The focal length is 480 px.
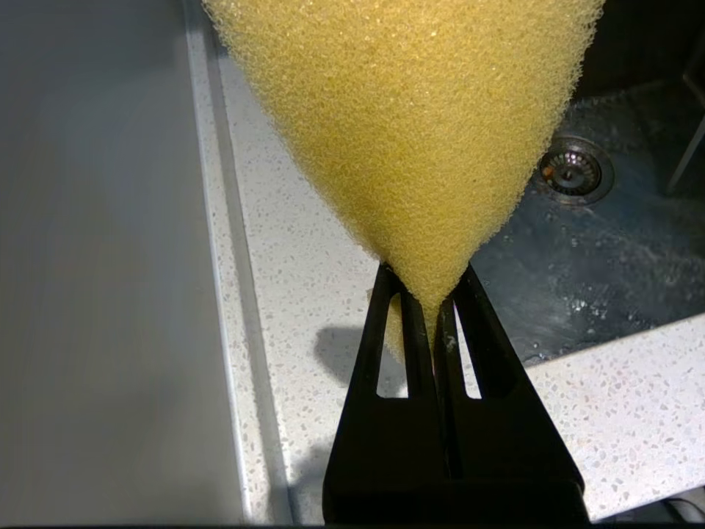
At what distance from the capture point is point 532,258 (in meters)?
0.591

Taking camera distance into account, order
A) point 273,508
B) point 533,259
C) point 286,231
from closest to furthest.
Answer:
point 273,508 < point 286,231 < point 533,259

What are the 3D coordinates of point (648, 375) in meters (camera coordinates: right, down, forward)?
(0.199, 0.075, 0.303)

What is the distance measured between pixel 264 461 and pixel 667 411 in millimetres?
257

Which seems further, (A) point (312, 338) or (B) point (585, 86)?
(B) point (585, 86)

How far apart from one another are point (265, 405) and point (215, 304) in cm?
7.3

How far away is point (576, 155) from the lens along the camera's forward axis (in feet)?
2.163

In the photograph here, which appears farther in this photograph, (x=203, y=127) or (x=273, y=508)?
(x=203, y=127)

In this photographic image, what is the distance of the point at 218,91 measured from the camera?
44.9cm

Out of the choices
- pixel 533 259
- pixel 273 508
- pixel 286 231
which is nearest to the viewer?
pixel 273 508

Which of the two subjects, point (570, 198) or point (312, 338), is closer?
point (312, 338)

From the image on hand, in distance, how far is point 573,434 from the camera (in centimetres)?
29.3

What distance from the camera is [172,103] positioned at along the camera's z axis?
13.73 inches

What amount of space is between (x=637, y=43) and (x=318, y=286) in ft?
1.983

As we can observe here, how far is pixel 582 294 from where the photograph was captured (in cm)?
55.9

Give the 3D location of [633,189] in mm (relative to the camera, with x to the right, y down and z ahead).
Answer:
(384, -103, 622)

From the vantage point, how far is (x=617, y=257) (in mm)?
576

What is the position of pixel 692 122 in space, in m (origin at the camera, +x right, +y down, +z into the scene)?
(0.494, -0.207, 0.655)

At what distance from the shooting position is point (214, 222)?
1.154ft

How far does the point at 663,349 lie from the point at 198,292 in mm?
310

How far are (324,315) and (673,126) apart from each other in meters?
0.627

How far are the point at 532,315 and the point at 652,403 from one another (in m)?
0.261

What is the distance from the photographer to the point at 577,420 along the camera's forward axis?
29.7 cm
